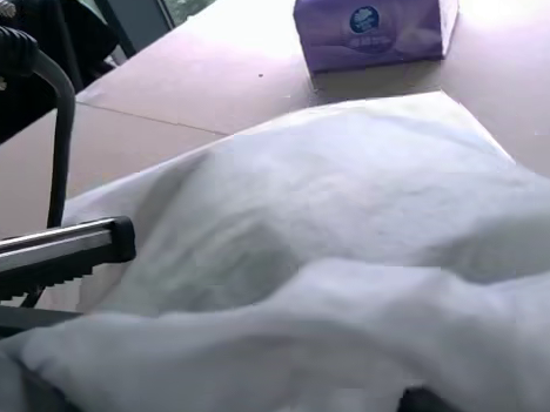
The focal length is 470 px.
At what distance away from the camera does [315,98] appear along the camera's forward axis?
365 mm

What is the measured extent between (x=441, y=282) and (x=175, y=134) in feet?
1.293

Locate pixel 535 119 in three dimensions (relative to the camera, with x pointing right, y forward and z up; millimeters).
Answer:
(145, 257, 48)

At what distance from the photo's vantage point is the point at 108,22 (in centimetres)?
112.2

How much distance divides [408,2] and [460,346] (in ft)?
1.082

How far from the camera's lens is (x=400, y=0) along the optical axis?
1.102 feet

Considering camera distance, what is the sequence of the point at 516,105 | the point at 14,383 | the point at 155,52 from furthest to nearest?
1. the point at 155,52
2. the point at 516,105
3. the point at 14,383

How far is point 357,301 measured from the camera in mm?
61

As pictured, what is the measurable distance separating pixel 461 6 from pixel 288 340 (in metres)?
0.398

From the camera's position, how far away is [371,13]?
1.142ft

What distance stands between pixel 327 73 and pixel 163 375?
36.0 cm

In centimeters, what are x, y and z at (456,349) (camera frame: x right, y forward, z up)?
(2.2, 5.5, -1.7)

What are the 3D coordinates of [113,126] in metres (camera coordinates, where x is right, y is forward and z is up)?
(-0.172, 0.503, 0.085)

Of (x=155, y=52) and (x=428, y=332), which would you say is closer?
(x=428, y=332)

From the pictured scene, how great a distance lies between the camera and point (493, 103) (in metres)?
0.280

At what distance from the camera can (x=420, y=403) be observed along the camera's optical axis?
6.2 cm

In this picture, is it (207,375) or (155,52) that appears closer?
(207,375)

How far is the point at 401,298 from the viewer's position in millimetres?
60

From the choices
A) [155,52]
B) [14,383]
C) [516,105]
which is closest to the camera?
[14,383]

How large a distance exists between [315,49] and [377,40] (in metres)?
0.053

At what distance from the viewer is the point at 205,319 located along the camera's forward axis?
0.060m

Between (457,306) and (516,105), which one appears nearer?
(457,306)
